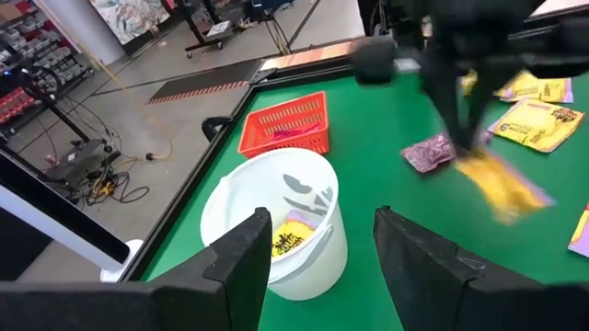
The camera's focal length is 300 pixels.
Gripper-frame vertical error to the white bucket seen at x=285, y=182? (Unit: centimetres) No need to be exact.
In the gripper's frame, the vertical correction needed to align with the white bucket seen at x=285, y=182 is 9 cm down.
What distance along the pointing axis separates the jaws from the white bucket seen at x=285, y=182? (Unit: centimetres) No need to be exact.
Looks like 25 cm.
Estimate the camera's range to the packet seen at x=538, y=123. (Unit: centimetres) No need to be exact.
The camera is 38 cm from the packet seen at x=538, y=123.
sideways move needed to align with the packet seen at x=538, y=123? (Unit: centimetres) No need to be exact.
I'd say 30 cm to the right.
